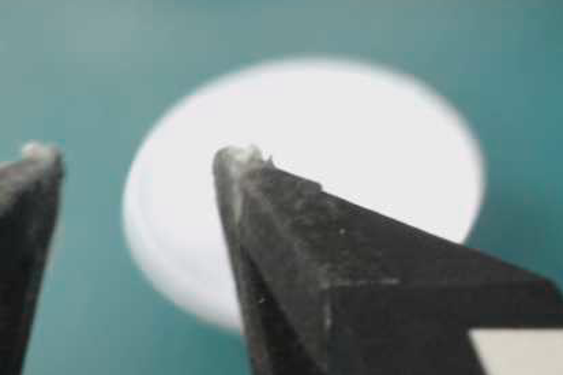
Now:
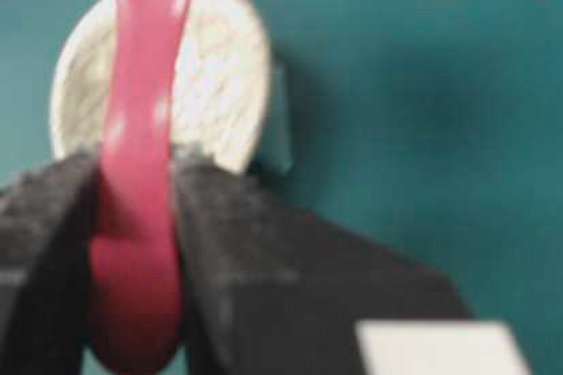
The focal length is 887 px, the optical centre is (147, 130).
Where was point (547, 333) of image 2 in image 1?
out of view
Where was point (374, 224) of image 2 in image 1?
out of view
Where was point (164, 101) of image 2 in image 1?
out of view
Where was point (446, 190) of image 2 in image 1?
out of view
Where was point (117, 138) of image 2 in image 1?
out of view
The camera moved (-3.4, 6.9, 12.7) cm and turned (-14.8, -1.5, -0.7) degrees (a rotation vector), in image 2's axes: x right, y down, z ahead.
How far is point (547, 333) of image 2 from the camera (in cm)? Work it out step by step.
Match in image 1: out of view, so can't triangulate
Estimated depth ≈ 21.3 cm
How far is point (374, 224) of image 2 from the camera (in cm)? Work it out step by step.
Match in image 1: out of view, so can't triangulate
Estimated depth ≈ 23.7 cm
